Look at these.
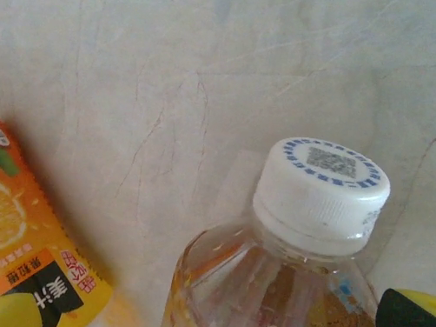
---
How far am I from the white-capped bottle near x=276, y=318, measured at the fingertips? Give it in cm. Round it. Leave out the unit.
2

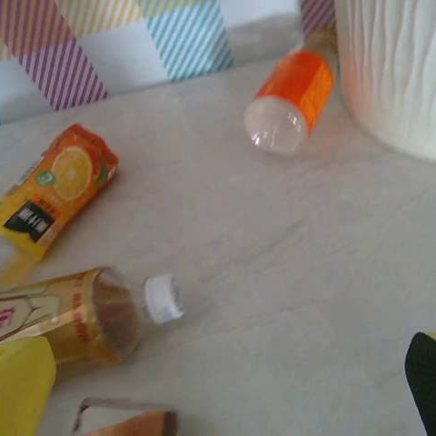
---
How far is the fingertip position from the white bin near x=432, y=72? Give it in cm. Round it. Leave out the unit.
23

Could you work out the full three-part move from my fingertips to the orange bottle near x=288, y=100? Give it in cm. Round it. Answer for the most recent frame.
5 to the right, 3 up and 23 forward

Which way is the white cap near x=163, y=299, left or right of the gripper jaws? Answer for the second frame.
left

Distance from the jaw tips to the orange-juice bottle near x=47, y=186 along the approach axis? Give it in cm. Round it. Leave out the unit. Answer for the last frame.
22

